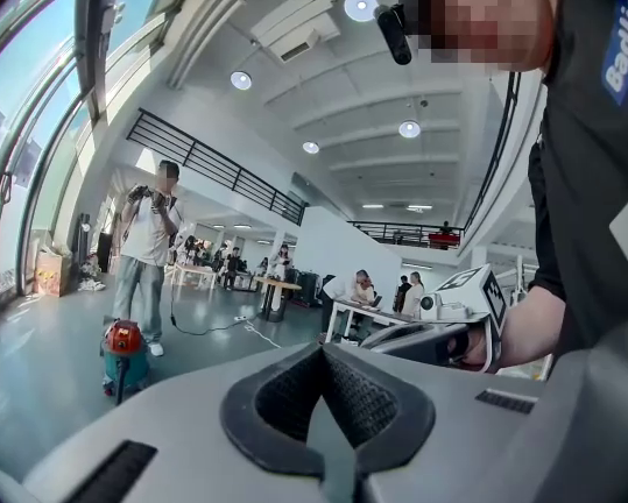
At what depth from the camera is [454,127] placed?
3.950 m

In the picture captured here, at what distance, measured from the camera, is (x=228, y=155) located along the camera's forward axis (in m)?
4.657

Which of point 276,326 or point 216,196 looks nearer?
point 276,326

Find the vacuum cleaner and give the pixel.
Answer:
(124, 354)

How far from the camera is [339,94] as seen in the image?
14.072 feet

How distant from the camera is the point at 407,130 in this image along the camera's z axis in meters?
3.603

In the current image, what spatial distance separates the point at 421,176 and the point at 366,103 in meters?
3.986

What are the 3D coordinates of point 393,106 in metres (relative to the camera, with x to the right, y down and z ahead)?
(2.350, -4.421, 4.172)

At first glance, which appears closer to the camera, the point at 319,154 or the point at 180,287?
the point at 180,287

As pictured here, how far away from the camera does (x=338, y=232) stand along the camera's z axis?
6.127 meters

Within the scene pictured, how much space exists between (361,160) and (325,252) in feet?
14.078

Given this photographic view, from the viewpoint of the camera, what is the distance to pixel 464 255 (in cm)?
413.4

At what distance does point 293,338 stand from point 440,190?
8639mm

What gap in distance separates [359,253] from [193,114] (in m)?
6.290

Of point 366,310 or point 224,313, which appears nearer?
point 366,310

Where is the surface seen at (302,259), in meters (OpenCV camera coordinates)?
(-0.447, 0.288, 6.685)

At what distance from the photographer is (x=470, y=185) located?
4923 millimetres

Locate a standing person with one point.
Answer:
(149, 254)

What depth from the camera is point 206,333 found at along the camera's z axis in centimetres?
203.0
